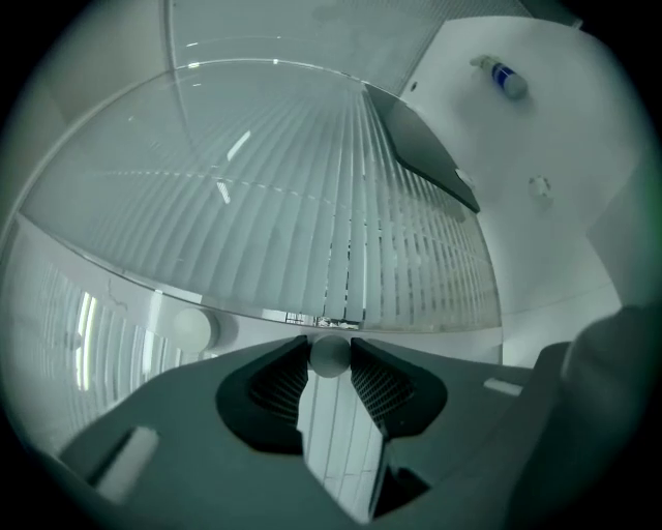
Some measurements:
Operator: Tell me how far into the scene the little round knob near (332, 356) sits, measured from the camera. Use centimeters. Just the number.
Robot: 10.2
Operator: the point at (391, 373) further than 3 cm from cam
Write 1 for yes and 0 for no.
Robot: 1
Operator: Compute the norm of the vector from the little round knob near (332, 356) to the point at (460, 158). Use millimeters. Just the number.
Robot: 558
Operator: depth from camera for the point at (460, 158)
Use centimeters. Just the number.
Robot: 31.7
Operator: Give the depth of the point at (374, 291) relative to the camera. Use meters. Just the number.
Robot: 0.157
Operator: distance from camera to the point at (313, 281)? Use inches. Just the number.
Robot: 5.7
